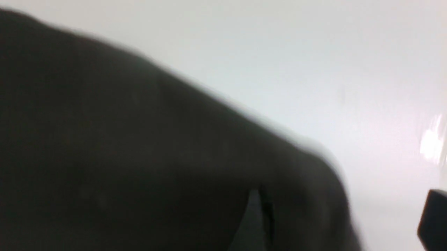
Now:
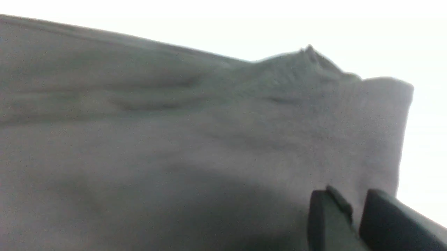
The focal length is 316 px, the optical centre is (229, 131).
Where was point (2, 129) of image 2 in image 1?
out of view
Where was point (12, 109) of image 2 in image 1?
out of view
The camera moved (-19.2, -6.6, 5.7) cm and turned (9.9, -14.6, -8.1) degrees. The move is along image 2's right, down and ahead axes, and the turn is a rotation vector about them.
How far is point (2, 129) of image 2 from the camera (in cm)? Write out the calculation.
Match in image 1: out of view, so can't triangulate
Depth: about 18.8 cm
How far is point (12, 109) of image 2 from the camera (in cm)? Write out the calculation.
Match in image 1: out of view, so can't triangulate
Depth: about 19.0 cm
